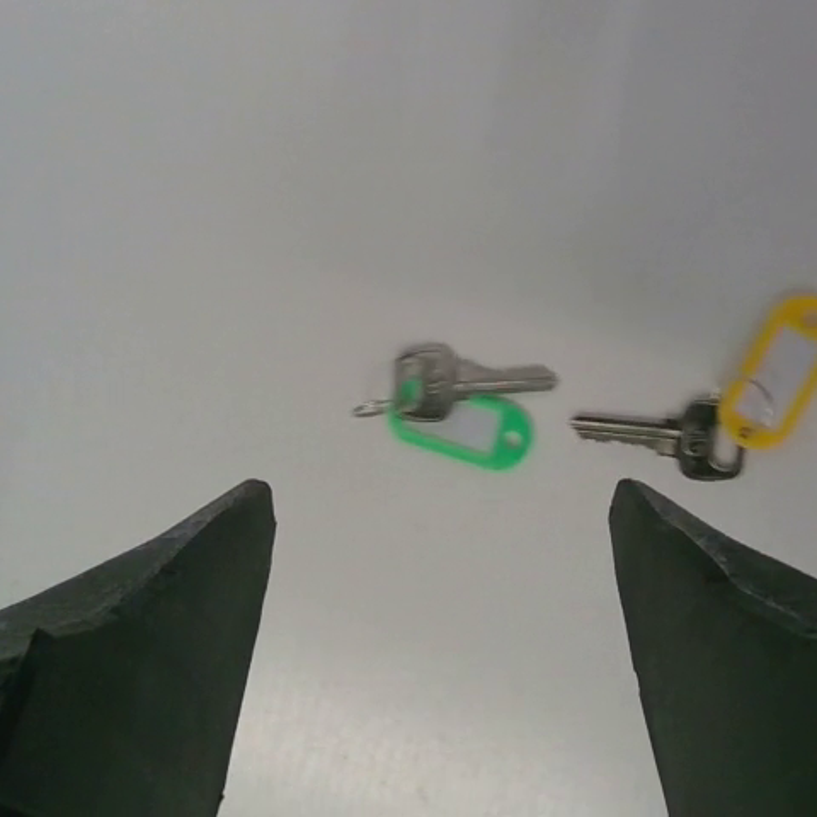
Which half of the picture (right or left) would you mask so that the yellow-tagged key @ 744,407 stays visible? -> left
After a horizontal flip of the image, would the yellow-tagged key @ 744,407 sit on the left side of the green-tagged key @ 457,419? -> yes
